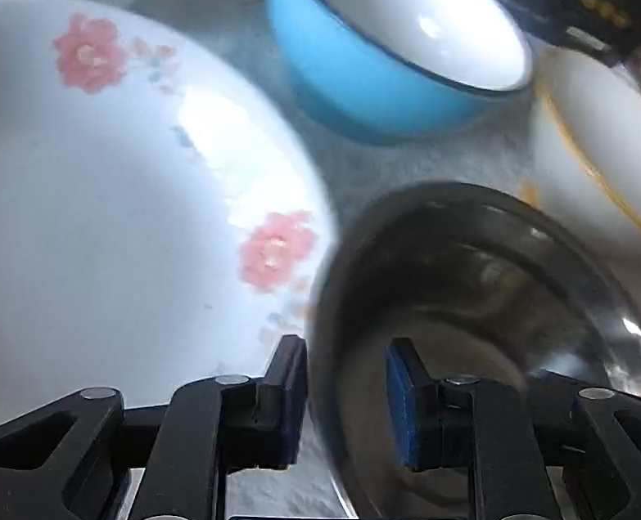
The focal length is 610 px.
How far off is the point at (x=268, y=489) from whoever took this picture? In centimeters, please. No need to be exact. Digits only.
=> 19
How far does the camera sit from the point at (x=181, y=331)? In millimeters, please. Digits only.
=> 203
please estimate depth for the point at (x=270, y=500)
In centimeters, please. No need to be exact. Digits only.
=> 19
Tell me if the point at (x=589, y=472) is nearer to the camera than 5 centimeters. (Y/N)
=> N
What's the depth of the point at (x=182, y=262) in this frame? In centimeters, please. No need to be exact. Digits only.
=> 22
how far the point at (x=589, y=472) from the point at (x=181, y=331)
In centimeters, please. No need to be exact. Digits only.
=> 15
